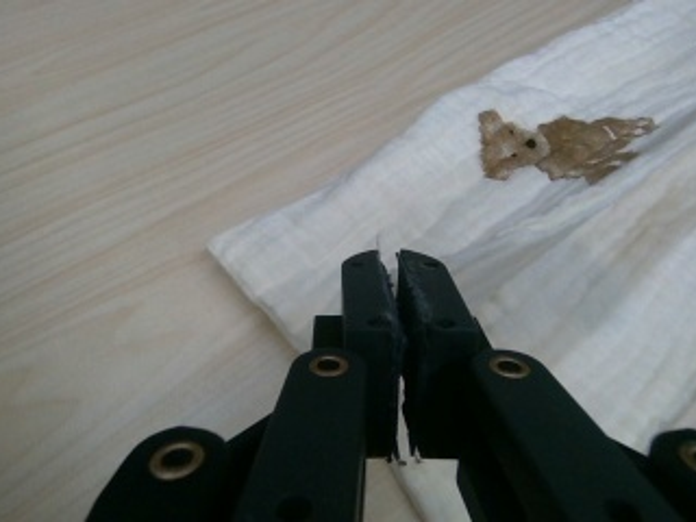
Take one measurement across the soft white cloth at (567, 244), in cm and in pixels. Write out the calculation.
Physical size: about 16.4 cm
Endpoints: (469, 86), (674, 417)
Apparent size = sqrt((674 - 469)^2 + (417 - 86)^2) = 389 px
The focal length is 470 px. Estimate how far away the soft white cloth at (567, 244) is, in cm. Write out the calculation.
Distance = focal length * physical size / apparent size = 470 * 16.4 / 389 = 19.8 cm
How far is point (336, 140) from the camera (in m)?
0.226
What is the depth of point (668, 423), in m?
0.152
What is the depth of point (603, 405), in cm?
15.7
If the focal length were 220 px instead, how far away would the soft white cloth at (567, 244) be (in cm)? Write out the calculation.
Distance = focal length * physical size / apparent size = 220 * 16.4 / 389 = 9.3 cm
